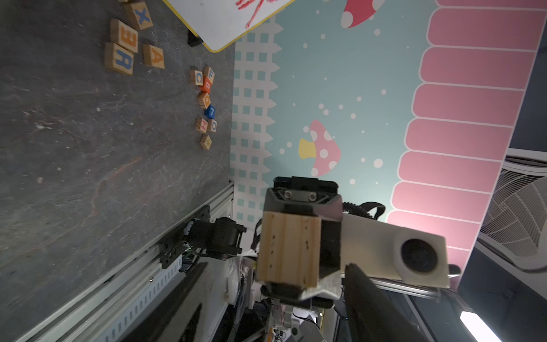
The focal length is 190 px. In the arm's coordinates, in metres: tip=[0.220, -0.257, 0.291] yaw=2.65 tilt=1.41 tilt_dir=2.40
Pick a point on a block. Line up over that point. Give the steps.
Block: at (118, 57)
Going straight down, the gripper lands at: (275, 274)
Offset right in the picture ≈ 0.214 m (measured parallel to the ground, though from here the point appears left of the landing spot)
Offset up in the picture ≈ 0.035 m
Picture right, in the arm's axes = (cos(yaw), sin(yaw)) = (cos(2.65), sin(2.65)) = (-0.882, 0.472)
Picture up, in the arm's axes = (-sin(yaw), cos(yaw)) = (-0.472, -0.882)
Move = offset right * picture right + offset up * picture up = 0.214 * (-0.882, 0.472) + 0.035 * (-0.472, -0.882) = (-0.205, 0.070) m
Goal = tip + move = (0.220, -0.257) + (-0.205, 0.070) = (0.015, -0.187) m
Distance to move = sqrt((-0.205)^2 + 0.070^2) = 0.217 m
Lined up before the move (within 0.02 m)? 0.217 >= 0.02, so no
